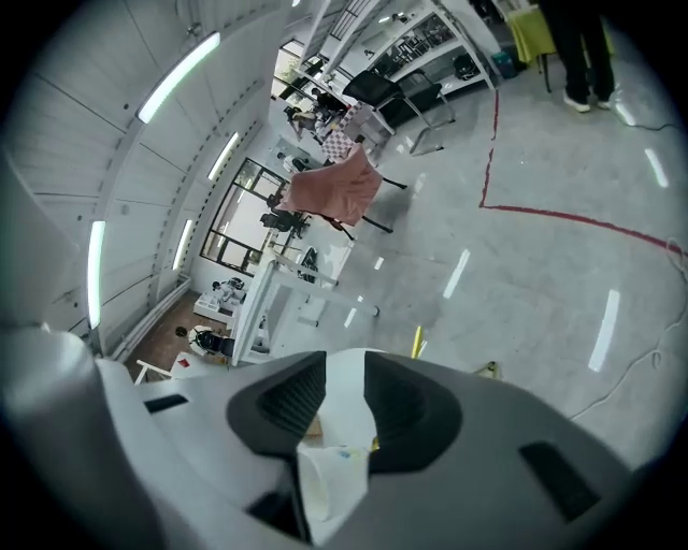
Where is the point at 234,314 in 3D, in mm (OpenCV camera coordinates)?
(-2996, 1158, 3822)

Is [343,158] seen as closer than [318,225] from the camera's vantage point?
Yes

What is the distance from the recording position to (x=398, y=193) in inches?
53.80

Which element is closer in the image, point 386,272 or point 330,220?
point 386,272

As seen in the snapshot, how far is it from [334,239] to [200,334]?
2558mm

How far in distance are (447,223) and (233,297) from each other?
4.997 m

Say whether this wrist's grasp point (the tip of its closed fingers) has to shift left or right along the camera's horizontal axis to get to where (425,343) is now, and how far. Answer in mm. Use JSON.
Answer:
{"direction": "right", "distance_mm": 419}

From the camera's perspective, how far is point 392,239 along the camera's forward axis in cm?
122.7

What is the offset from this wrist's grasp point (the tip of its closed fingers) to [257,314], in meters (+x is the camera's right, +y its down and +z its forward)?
(-0.418, 0.154, 0.608)

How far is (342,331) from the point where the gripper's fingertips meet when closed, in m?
1.277

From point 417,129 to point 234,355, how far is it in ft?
8.908

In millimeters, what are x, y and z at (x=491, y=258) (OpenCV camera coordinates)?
(696, -64, 609)

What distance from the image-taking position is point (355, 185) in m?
1.065

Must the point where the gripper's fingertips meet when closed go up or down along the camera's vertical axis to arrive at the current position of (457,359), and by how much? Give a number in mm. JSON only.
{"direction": "down", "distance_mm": 340}

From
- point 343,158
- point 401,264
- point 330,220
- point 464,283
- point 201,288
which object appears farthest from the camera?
point 201,288

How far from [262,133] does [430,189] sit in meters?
5.193

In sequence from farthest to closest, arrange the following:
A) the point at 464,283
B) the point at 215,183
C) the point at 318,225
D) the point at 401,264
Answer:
the point at 215,183 → the point at 318,225 → the point at 401,264 → the point at 464,283

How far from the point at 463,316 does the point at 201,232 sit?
588.8cm

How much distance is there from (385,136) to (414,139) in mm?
934

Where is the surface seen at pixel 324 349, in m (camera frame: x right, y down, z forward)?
(-0.194, 0.726, 1.408)

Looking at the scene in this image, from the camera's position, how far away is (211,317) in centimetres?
341.4

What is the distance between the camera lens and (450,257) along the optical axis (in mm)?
793

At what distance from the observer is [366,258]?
1.426 metres

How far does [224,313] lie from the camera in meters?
3.780

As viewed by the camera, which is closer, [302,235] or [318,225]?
[318,225]

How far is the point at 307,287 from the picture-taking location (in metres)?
0.806

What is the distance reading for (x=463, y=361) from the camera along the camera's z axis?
0.559 metres
